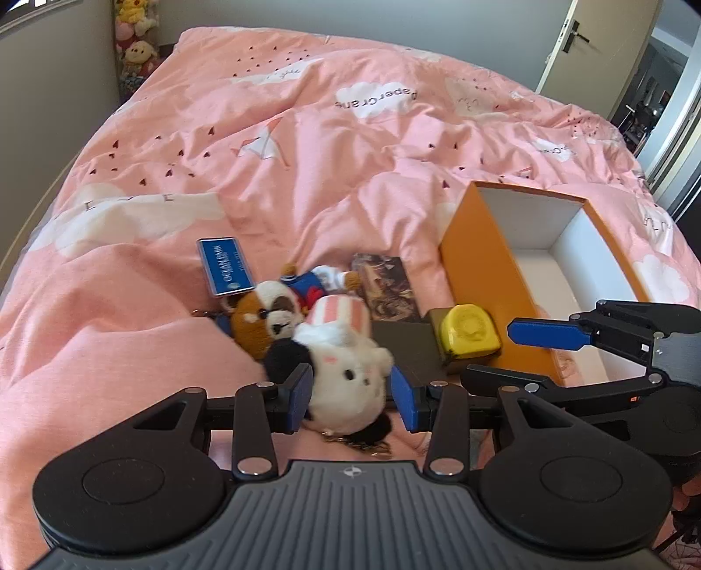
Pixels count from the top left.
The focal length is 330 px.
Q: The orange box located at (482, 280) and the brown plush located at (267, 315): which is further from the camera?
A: The orange box
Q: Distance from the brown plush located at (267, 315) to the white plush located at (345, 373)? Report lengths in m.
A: 0.086 m
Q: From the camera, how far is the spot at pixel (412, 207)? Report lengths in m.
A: 0.404 m
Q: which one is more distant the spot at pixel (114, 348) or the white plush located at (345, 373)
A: The white plush located at (345, 373)
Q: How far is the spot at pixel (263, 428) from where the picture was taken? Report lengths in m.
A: 0.076 m
